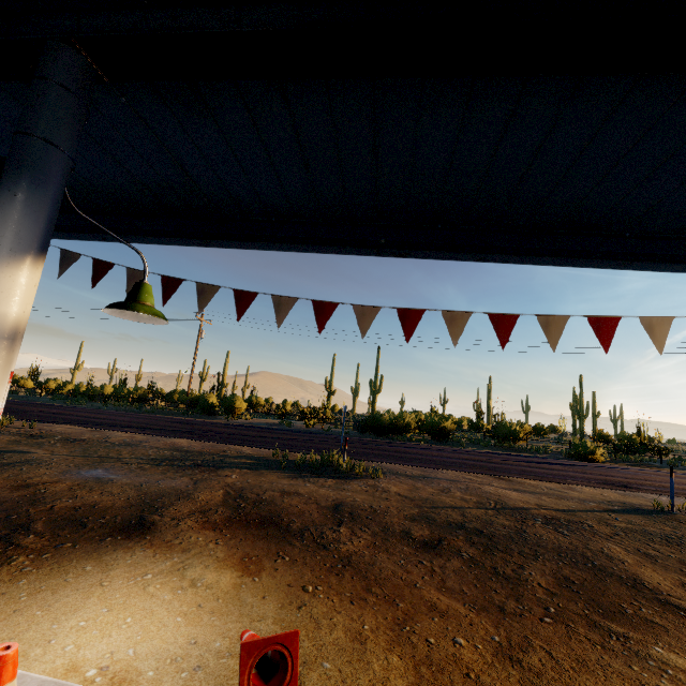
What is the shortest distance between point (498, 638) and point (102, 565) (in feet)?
14.0

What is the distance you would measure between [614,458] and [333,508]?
73.2 ft

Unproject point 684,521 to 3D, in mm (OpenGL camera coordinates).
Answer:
(7788, -4071, -7824)

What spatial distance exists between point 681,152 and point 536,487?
985cm

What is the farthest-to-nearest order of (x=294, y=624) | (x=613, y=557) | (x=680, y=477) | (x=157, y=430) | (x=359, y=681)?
(x=680, y=477), (x=157, y=430), (x=613, y=557), (x=294, y=624), (x=359, y=681)

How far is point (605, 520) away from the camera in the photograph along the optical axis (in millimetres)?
7375

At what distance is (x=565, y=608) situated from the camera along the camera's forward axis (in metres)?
3.99

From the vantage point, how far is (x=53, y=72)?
6.74ft

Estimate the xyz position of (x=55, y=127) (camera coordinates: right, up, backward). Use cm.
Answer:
(-171, 128, -204)

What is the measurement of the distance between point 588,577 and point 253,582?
4526 mm

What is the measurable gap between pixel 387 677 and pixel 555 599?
2692 mm

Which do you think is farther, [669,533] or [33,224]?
[669,533]

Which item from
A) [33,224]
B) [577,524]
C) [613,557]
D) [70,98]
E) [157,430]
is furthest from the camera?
[157,430]

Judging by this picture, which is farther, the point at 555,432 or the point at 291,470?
the point at 555,432

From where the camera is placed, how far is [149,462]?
343 inches

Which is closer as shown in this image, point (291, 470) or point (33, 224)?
point (33, 224)

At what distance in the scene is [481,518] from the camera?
668 centimetres

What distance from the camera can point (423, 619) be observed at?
11.5 ft

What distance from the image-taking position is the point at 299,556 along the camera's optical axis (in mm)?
4508

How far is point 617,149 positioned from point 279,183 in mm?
2958

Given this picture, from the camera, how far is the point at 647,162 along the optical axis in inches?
109

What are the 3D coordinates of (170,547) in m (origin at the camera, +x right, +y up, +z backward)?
(-2.19, -2.60, -4.36)

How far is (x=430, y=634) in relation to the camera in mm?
3283
